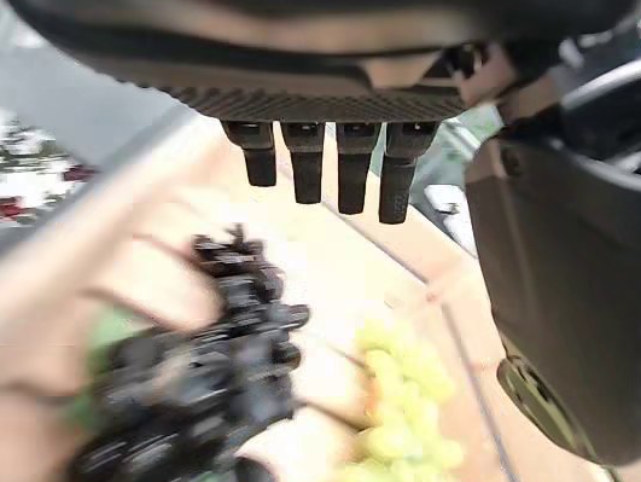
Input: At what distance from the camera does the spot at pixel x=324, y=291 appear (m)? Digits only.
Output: 0.372
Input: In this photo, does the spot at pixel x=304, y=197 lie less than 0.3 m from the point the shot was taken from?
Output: Yes.
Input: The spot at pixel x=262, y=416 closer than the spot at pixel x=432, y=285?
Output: Yes.
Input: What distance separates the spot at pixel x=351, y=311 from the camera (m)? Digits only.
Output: 0.377
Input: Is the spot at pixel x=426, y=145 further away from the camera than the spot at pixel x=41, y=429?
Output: No.
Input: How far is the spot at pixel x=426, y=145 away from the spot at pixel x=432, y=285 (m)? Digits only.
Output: 0.425
